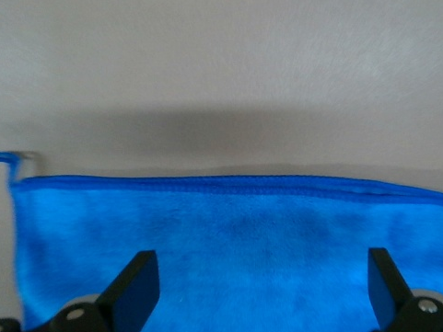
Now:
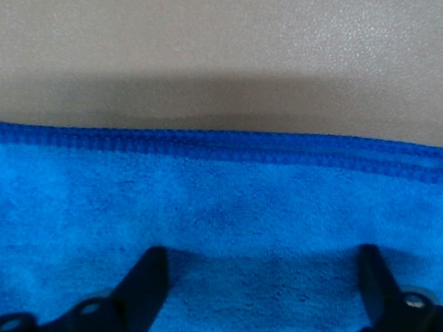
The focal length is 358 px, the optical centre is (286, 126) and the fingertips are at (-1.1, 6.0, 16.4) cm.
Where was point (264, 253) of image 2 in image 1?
[261, 251]
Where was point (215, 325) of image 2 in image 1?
[231, 299]
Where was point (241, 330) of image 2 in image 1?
[248, 302]
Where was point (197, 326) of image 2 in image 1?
[220, 301]
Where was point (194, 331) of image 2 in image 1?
[219, 304]
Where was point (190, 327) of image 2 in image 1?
[216, 302]
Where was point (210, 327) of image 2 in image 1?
[228, 301]
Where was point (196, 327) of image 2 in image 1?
[220, 301]
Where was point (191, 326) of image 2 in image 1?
[216, 301]
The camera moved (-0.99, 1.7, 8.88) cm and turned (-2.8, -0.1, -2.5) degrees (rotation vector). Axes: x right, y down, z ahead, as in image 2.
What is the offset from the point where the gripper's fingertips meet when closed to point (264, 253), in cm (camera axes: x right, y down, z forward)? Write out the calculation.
Same point in image 1: (261, 251)
Lens distortion: small
Without the rotation = (261, 251) rotated by (2.8, 0.1, 2.5) degrees = (257, 231)
Disparity in y = 231 − 253 = -22 px
Pixels from centre = 231 − 126 = 105 px
Depth = (focal length × move down − pixels from centre × move ahead) / disparity = (358 × 1.7 − 105 × 8.88) / (-22) = (608.6 − 932.4) / (-22) = -323.8 / (-22) = 14.7 cm
Right of the camera = (x − centre x) × depth / focal length = (264 − 286) × 14.7 / 358 = -0.9 cm
Down from the camera = (y − centre y) × depth / focal length = (253 − 126) × 14.7 / 358 = 5.2 cm
From the fingertips = (right, down, depth) − fingertips = (-0.9, 5.2, 14.7) − (-1.1, 6.0, 16.4) = (0.2, -0.8, -1.7) cm
Between the fingers? yes
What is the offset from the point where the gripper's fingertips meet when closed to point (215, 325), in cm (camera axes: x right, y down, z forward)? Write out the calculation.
Same point in image 1: (231, 299)
Lens distortion: small
Without the rotation = (231, 299) rotated by (2.8, 0.1, 2.5) degrees = (226, 275)
Disparity in y = 275 − 325 = -50 px
Pixels from centre = 275 − 126 = 149 px
Depth = (focal length × move down − pixels from centre × move ahead) / disparity = (358 × 1.7 − 149 × 8.88) / (-50) = (608.6 − 1323.12) / (-50) = -714.52 / (-50) = 14.3 cm
Right of the camera = (x − centre x) × depth / focal length = (215 − 286) × 14.3 / 358 = -2.8 cm
Down from the camera = (y − centre y) × depth / focal length = (325 − 126) × 14.3 / 358 = 7.9 cm
From the fingertips = (right, down, depth) − fingertips = (-2.8, 7.9, 14.3) − (-1.1, 6.0, 16.4) = (-1.7, 1.9, -2.1) cm
Between the fingers? maybe
